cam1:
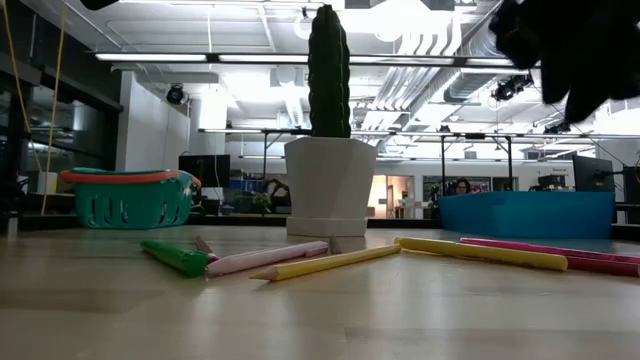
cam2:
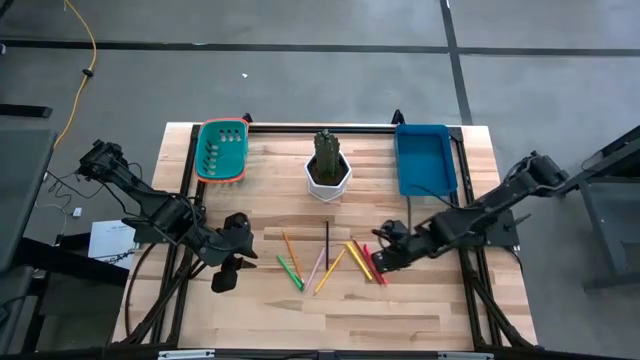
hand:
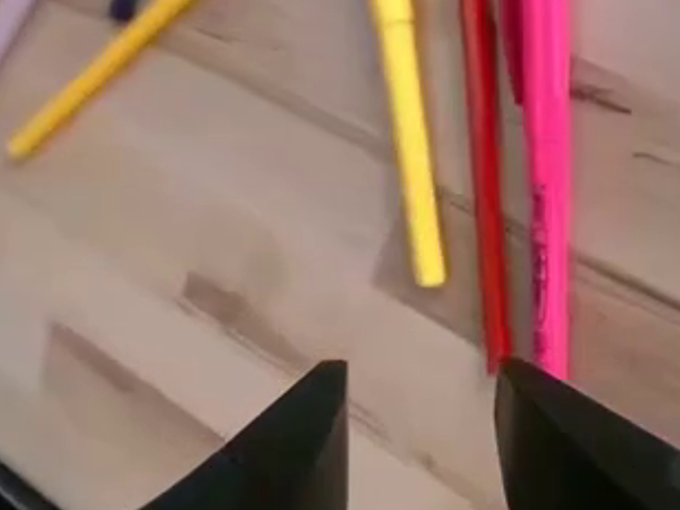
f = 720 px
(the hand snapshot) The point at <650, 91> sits 178 millimeters from the camera.
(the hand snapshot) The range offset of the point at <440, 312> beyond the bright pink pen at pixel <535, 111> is 37 millimeters.
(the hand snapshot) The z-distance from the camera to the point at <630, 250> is 190 millimeters.
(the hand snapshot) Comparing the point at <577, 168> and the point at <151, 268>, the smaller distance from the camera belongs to the point at <577, 168>.
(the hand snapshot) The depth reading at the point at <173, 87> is 242 millimeters.
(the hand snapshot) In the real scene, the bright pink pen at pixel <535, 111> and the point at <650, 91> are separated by 29 millimeters, point to point.
